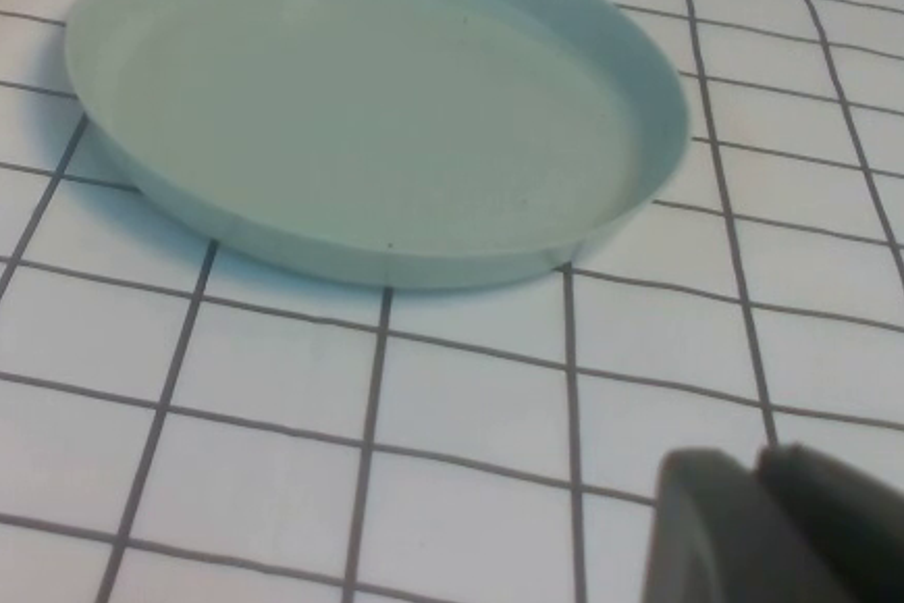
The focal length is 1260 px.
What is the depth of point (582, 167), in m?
0.390
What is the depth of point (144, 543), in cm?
27.4
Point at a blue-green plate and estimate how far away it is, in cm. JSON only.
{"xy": [375, 100], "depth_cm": 40.7}
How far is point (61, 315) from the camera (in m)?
0.328
